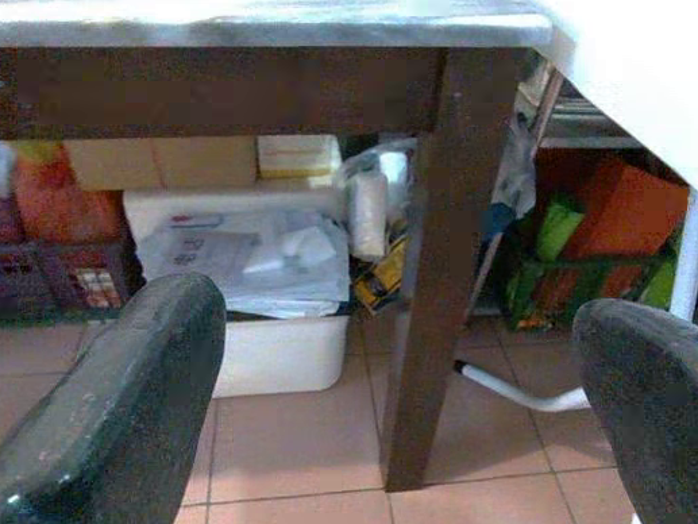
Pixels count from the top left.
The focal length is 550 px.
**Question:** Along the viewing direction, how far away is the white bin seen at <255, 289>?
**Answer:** About 807 mm from the camera.

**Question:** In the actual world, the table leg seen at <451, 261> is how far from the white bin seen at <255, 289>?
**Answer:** Just about 373 mm.

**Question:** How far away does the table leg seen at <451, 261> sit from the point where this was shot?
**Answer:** I'd say 518 mm.

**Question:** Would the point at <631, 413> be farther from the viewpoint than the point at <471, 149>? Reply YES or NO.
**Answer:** NO.

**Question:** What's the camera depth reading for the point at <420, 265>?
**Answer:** Roughly 520 mm from the viewpoint.

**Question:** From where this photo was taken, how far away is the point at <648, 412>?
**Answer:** Maybe 77 mm.

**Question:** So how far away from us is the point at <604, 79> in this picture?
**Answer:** Around 356 mm.

